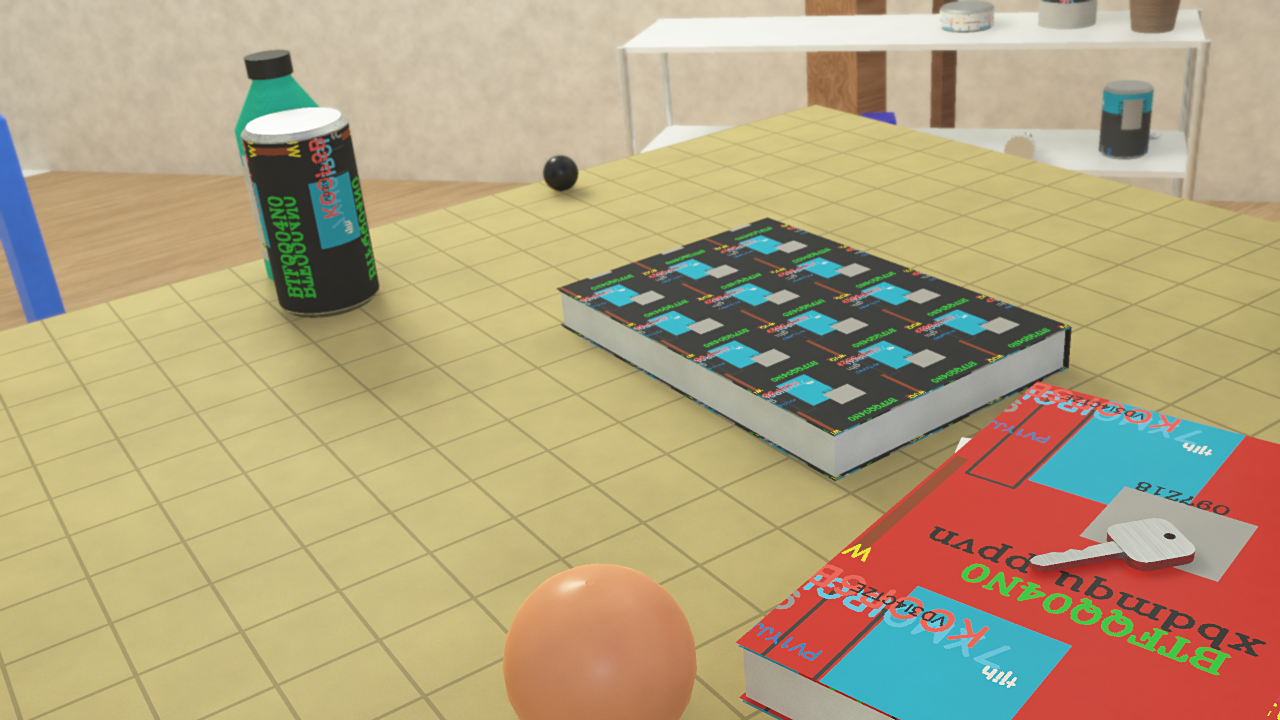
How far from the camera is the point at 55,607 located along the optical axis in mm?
550

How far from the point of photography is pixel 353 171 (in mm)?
798

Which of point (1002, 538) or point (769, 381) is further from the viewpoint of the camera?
point (769, 381)

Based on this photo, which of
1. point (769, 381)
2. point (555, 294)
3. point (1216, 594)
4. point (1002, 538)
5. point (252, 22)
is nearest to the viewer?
point (1216, 594)

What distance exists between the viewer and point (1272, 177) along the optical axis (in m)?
3.399

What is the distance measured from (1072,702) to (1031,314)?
1.079 feet

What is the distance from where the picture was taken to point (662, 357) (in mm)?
687

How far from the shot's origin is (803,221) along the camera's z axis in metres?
0.901

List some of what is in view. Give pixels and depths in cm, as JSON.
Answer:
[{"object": "key", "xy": [1129, 546], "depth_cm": 44.3}, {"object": "book", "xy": [814, 341], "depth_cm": 66.7}]

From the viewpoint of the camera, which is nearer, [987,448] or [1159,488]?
[1159,488]

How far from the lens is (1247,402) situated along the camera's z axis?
0.623 metres

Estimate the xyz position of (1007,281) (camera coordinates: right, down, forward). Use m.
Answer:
(0.226, -0.048, 0.778)

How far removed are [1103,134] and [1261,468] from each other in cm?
164.7

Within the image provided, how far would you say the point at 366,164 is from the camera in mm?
4291

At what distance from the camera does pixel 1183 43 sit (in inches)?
72.71

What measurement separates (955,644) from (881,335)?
10.98 inches

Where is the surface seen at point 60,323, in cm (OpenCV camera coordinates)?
(-38.7, -2.4, 84.5)

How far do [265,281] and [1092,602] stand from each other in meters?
0.633
